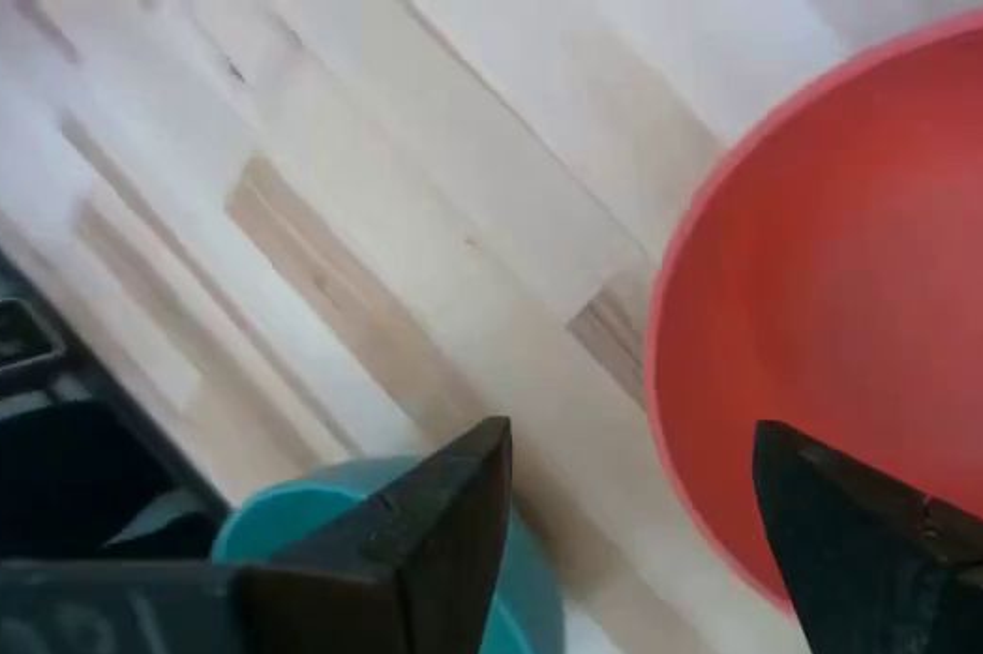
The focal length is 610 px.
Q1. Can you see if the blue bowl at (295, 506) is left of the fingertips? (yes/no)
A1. yes

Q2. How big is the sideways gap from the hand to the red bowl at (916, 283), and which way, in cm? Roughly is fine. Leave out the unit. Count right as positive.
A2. 8

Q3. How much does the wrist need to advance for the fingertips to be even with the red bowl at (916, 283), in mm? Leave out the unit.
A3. 67

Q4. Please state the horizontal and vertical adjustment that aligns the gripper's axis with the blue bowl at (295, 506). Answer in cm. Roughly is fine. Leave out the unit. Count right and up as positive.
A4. (-11, -8)

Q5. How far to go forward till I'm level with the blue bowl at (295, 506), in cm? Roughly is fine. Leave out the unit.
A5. 9

